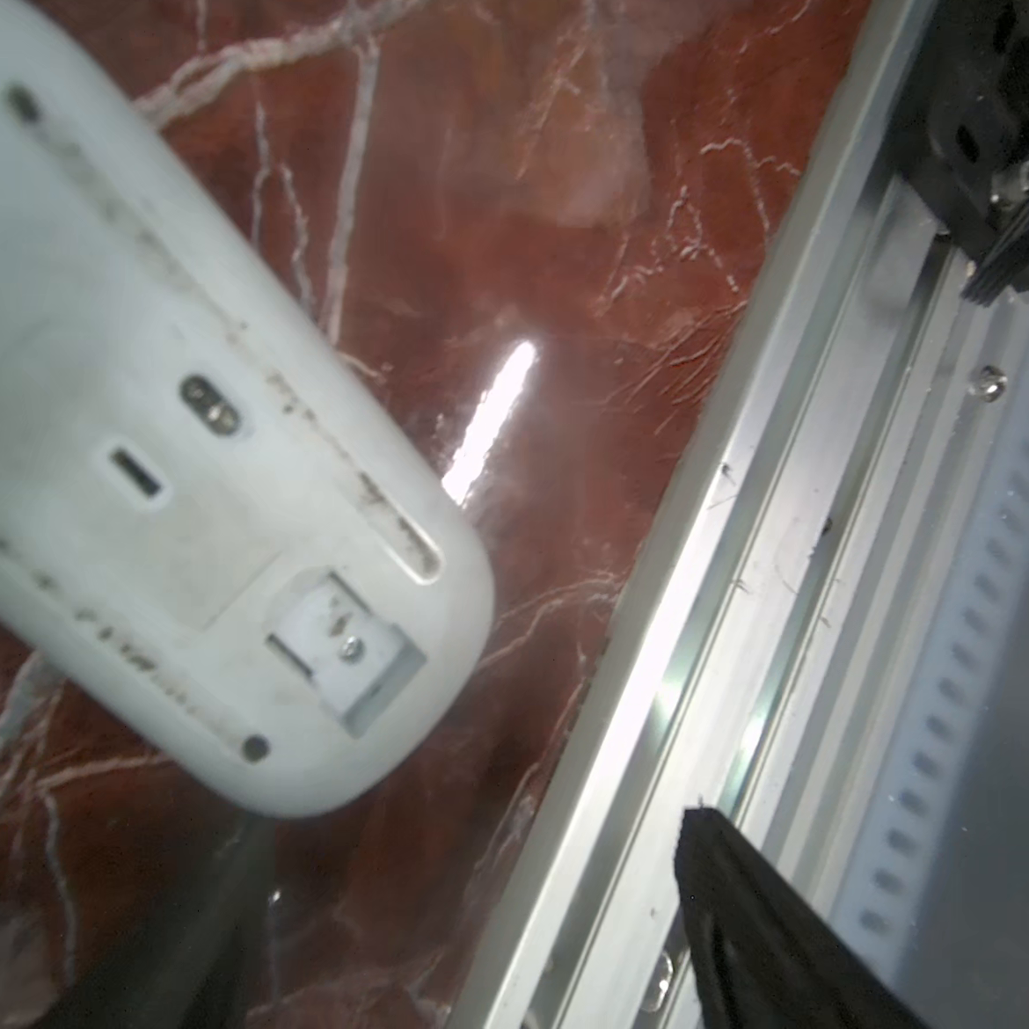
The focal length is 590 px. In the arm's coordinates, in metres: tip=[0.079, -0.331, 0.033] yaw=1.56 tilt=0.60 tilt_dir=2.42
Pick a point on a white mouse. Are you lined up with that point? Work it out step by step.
White mouse: pixel (38, 386)
Going straight down, the gripper lands at: (425, 771)
Error right in the picture ≈ -0.056 m
Error up in the picture ≈ 0.063 m
Picture right, in the arm's axes = (cos(yaw), sin(yaw)) = (cos(1.56), sin(1.56)) = (0.011, 1.000)
Picture up, in the arm's axes = (-sin(yaw), cos(yaw)) = (-1.000, 0.011)
Move = error right · picture right + error up · picture up = -0.056 · (0.011, 1.000) + 0.063 · (-1.000, 0.011) = (-0.064, -0.055) m
Target = tip + move = (0.079, -0.331) + (-0.064, -0.055) = (0.015, -0.386) m
Length of the move = √((-0.064)² + (-0.055)²) = 0.084 m
Lined up (within 0.02 m)? 0.084 ≥ 0.02, so no
